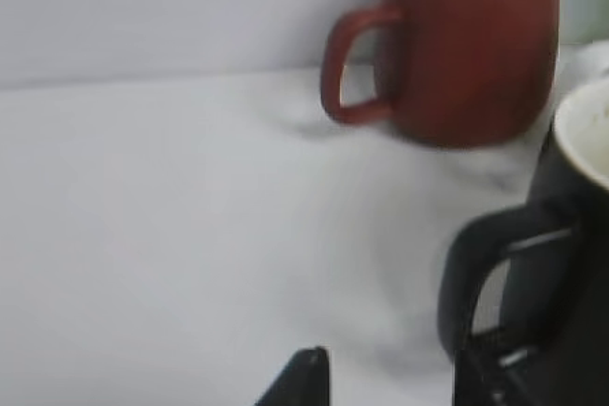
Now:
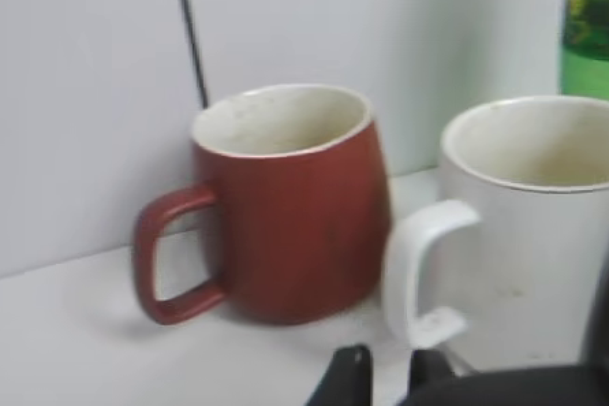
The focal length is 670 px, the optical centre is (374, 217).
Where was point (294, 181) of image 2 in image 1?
[478, 9]
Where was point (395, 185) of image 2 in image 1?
hidden
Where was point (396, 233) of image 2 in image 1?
[570, 61]
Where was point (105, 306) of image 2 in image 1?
[284, 111]
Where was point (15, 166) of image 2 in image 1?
out of view
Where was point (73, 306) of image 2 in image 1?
[256, 106]
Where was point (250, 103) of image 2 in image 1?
out of view
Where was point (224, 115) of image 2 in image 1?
out of view
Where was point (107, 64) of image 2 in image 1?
out of view
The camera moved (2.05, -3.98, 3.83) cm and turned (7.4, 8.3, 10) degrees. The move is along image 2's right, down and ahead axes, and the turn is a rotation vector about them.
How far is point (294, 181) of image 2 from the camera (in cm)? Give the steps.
Same point in image 1: (478, 9)
Lens distortion: small
With the camera's turn undone = (478, 9) rotated by (-7.4, -8.3, -10) degrees = (350, 96)
Disparity in y = 96 − 181 = -85 px
Pixels from centre = 96 − 217 = -121 px
Depth = (focal length × move down − pixels from centre × move ahead) ÷ disparity = (670 × (-3.98) − (-121) × 3.83) ÷ (-85) = (-2666.6 − (-463.43)) ÷ (-85) = -2203.17 ÷ (-85) = 25.9 cm
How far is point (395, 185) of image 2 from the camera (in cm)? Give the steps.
Same point in image 1: hidden, so can't triangulate
Depth by eye ≈ 41.6 cm
